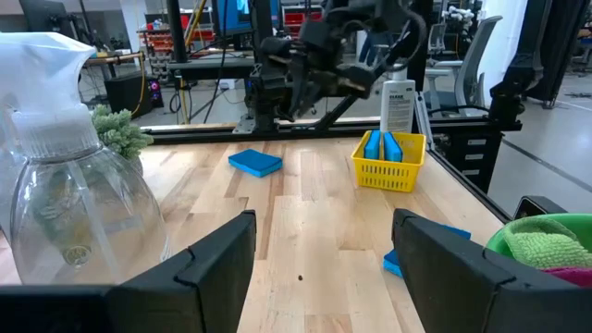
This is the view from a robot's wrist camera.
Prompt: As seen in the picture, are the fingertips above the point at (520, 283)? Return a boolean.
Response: True.

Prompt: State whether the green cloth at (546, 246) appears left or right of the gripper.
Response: Right, judging by the image.

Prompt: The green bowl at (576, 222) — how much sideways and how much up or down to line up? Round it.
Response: Translate 0.17 meters right and 0.04 meters down.

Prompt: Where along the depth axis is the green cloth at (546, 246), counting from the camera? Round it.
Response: Depth: 0.15 meters.

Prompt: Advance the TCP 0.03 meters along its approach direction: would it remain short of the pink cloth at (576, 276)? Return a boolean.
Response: false

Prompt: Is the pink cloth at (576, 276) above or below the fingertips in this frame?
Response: The pink cloth at (576, 276) appears below the fingertips in the frame.

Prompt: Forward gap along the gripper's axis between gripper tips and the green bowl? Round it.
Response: Close to 0.07 meters.

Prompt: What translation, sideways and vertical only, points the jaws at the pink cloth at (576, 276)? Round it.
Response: 0.12 meters right and 0.04 meters down to line up with the pink cloth at (576, 276).

